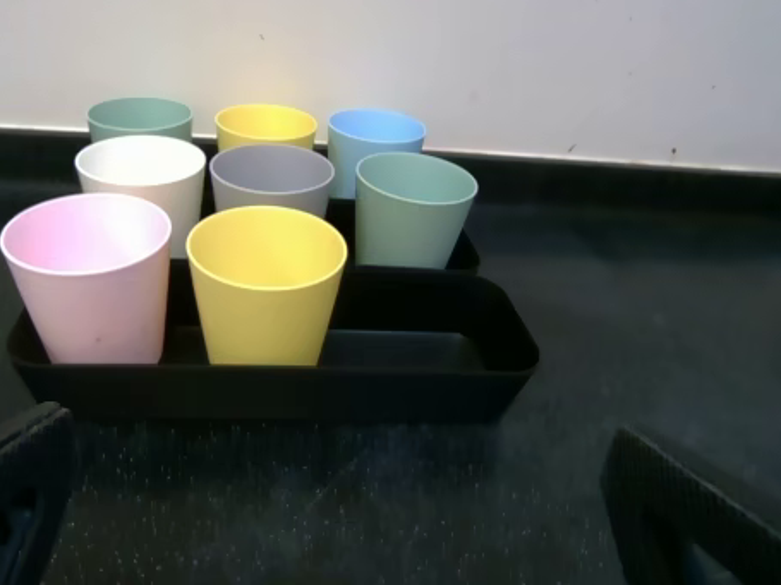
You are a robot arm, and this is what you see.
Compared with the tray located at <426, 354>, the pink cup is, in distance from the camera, closer.
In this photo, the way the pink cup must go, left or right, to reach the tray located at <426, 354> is right.
